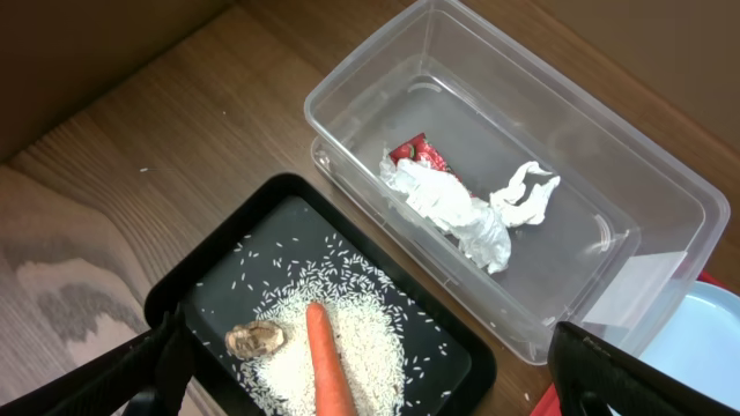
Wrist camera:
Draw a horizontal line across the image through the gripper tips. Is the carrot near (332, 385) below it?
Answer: Yes.
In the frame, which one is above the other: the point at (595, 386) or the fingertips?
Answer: In the frame, the fingertips are above the point at (595, 386).
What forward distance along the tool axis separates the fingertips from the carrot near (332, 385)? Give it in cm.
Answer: Roughly 14.9 cm.
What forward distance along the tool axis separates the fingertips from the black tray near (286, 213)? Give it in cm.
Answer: Roughly 27.8 cm.
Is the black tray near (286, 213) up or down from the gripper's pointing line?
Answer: Shift down.
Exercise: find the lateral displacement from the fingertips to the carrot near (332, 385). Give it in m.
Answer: Maybe 0.032 m to the left.
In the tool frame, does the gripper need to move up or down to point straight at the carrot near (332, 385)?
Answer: It's down.
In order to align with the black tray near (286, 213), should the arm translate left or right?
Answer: It's left for the black tray near (286, 213).
